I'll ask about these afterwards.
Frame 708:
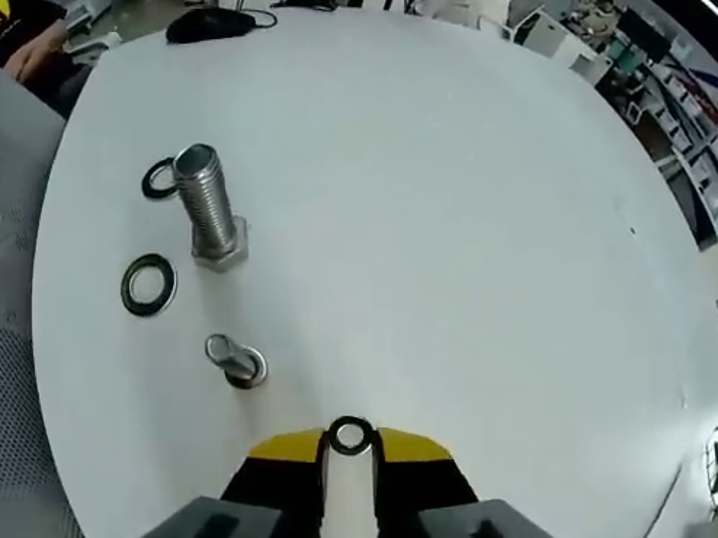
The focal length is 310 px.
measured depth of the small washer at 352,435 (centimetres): 12.0
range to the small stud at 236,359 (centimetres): 8.8
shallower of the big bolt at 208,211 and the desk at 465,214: big bolt
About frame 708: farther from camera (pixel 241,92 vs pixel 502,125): pixel 502,125
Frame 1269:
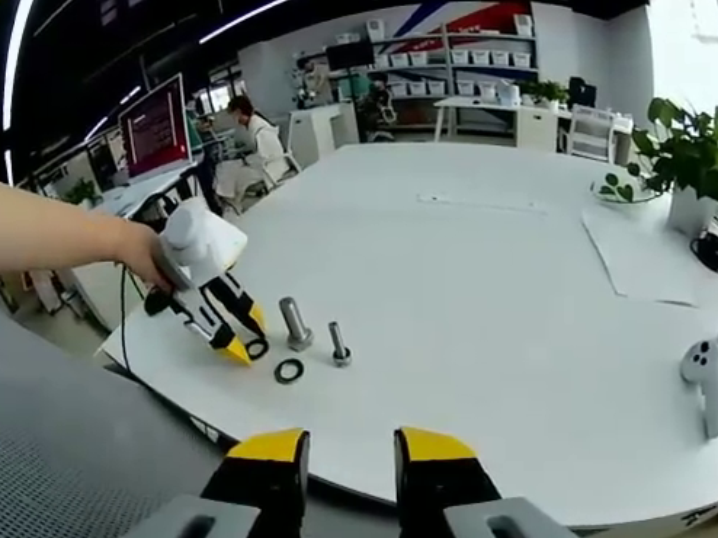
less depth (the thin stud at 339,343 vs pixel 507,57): thin stud at 339,343
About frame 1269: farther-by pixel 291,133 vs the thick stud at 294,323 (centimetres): 329.3
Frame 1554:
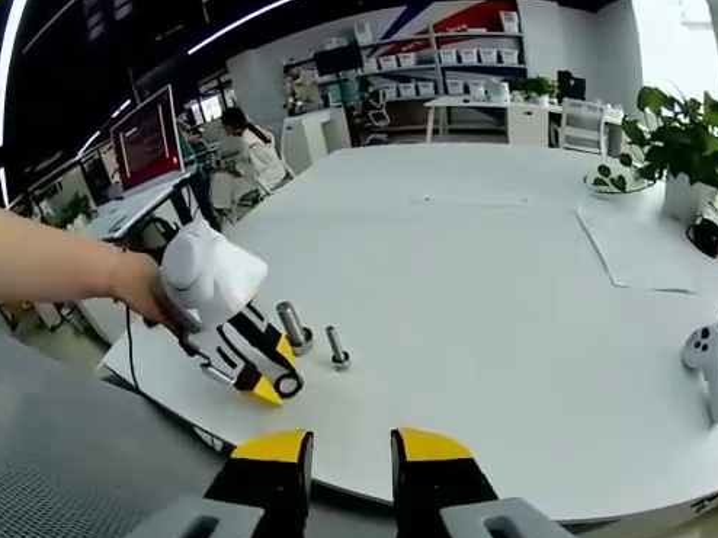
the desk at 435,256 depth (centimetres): 48.1
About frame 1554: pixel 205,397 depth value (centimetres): 32.2
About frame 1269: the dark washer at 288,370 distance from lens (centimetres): 33.6
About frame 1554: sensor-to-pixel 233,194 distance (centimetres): 243.1
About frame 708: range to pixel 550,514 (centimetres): 12.6
